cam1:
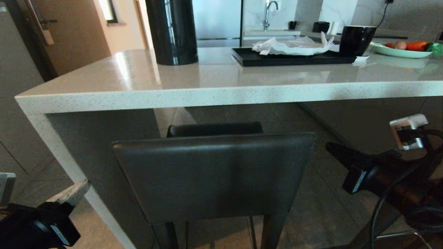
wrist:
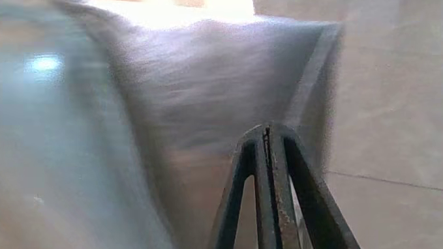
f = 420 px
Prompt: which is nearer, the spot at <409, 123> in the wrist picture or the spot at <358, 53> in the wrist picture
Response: The spot at <409, 123> in the wrist picture is nearer the lens.

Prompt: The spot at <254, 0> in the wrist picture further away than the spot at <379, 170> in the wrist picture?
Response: Yep.

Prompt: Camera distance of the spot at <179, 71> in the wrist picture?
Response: Roughly 44.1 centimeters.

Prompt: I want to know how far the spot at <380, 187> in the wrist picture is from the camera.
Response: Around 101.3 centimeters.

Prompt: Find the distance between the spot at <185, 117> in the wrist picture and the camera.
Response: Close to 38.3 centimeters.

